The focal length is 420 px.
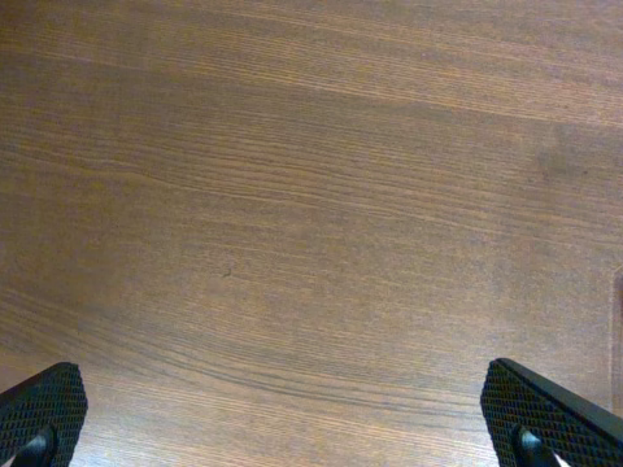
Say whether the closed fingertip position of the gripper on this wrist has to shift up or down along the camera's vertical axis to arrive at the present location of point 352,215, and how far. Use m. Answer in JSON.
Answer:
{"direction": "up", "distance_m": 0.049}

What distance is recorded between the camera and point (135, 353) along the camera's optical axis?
0.365 metres

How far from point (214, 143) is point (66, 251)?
0.553 feet

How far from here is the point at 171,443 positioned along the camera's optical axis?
0.359 meters

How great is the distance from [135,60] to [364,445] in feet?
1.321

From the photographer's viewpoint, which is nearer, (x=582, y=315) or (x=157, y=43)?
(x=582, y=315)

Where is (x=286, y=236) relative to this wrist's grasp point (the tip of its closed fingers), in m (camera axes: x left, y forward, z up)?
(0.016, 0.276, 0.031)

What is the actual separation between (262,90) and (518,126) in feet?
0.745

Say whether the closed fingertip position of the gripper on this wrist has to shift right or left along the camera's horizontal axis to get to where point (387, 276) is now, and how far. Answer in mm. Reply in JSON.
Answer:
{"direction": "right", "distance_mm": 71}

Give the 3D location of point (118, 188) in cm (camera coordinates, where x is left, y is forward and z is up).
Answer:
(17.7, 37.7, 4.1)

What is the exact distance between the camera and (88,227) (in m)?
0.375

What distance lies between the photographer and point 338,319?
365 millimetres

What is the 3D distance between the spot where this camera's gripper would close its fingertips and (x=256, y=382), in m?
0.287

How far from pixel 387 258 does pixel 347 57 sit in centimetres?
18.4

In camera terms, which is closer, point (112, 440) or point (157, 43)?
point (112, 440)

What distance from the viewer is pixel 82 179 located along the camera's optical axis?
0.378 meters

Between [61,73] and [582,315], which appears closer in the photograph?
[582,315]

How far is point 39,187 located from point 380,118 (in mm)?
321

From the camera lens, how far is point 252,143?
1.240 ft

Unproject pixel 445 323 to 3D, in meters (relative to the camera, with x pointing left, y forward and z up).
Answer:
(-0.113, 0.364, -0.076)

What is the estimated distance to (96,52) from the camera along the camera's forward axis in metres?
0.387

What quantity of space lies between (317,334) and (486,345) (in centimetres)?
14.2

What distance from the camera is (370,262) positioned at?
0.369m

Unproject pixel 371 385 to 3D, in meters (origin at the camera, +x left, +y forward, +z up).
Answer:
(-0.051, 0.361, -0.130)

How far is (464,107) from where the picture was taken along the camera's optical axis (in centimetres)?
37.8
